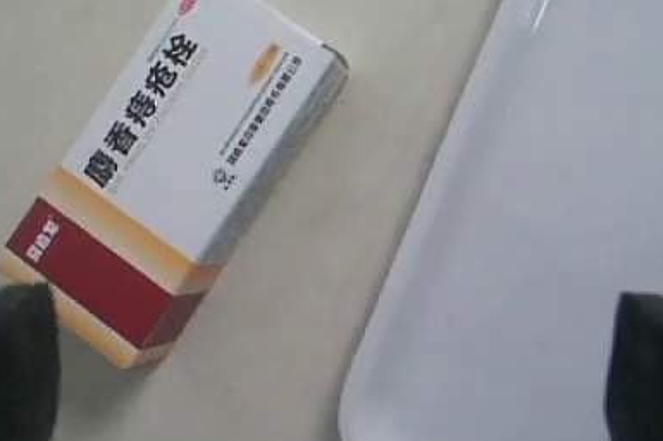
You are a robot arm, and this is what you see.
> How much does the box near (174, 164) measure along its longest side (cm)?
12.3 cm, roughly.
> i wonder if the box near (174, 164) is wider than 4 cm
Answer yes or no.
yes
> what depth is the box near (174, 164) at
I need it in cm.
It's about 27.6 cm away.
